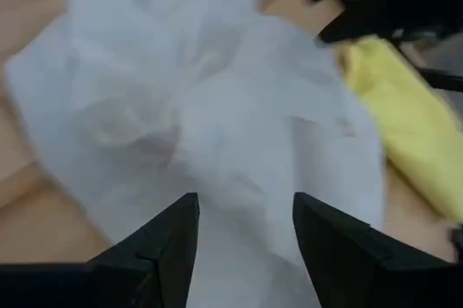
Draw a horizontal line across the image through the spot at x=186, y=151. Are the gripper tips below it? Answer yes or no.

Yes.

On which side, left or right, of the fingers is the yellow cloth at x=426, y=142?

For the yellow cloth, it's right.

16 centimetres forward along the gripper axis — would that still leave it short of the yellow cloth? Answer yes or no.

Yes.

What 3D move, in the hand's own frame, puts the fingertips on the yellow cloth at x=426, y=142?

Move 28.1 centimetres right, 6.1 centimetres down and 28.5 centimetres forward.

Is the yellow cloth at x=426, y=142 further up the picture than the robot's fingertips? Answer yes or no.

Yes.

